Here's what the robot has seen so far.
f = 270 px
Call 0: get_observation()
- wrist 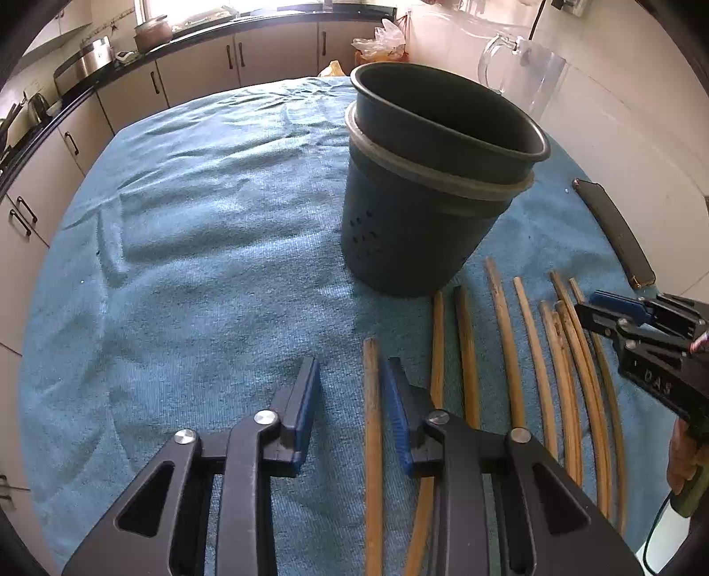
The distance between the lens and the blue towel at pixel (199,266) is 15.0 cm.
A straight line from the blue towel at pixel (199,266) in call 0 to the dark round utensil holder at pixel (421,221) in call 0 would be 13.2 cm long.
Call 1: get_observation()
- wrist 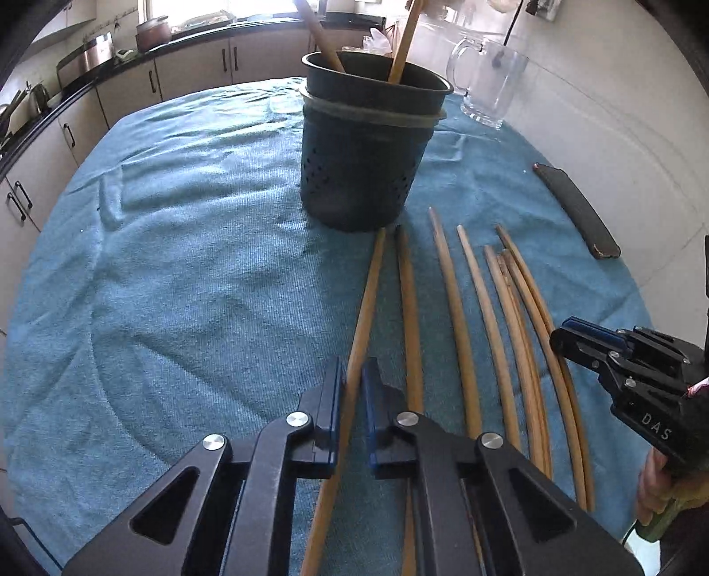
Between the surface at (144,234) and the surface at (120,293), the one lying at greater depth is the surface at (144,234).
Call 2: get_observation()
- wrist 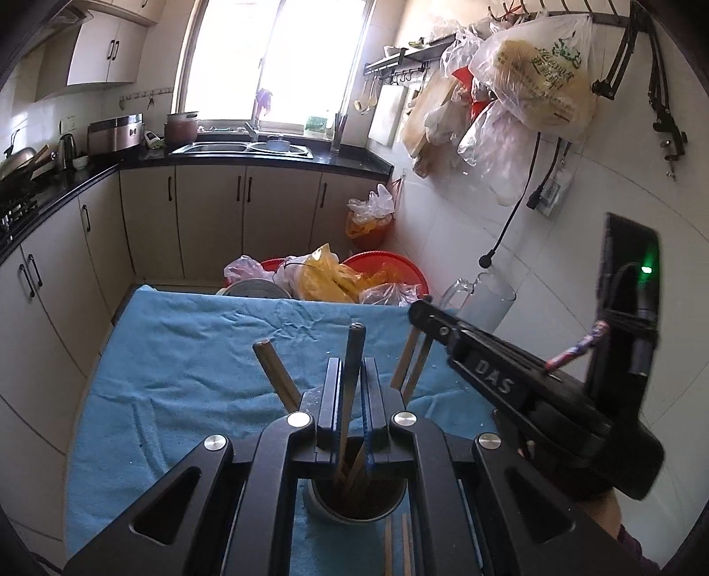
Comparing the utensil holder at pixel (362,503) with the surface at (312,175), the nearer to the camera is the utensil holder at pixel (362,503).
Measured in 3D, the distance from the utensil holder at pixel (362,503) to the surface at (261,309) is 35.1 cm.
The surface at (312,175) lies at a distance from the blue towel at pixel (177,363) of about 111.1 cm.
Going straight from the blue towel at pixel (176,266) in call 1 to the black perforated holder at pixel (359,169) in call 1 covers 12.4 cm.
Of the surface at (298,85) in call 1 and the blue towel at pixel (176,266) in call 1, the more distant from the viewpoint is the surface at (298,85) in call 1.
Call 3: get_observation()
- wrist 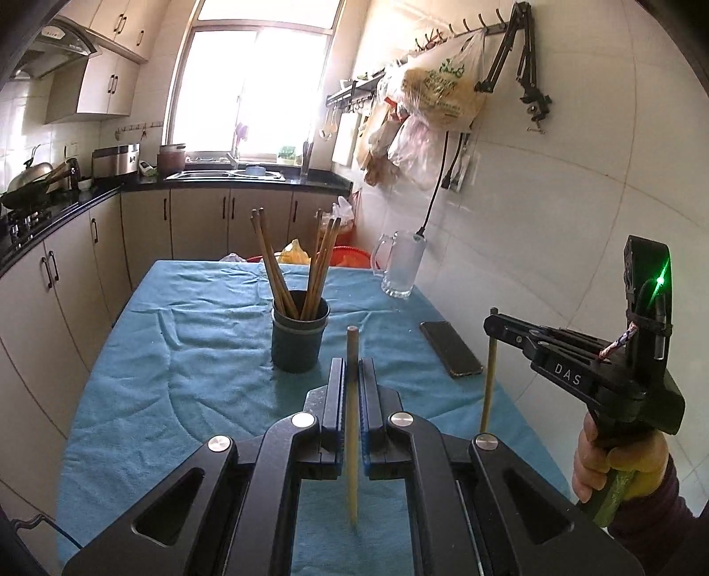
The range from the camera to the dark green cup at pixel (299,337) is 36.1 cm.
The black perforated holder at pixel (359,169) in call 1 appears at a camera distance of 13.3 cm.
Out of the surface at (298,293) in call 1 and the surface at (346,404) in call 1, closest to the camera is the surface at (346,404) in call 1.
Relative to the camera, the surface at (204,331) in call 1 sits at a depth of 12.8 cm.
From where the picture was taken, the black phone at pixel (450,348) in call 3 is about 52.0 cm away.
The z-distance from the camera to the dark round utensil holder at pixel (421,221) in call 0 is 9.7 cm.
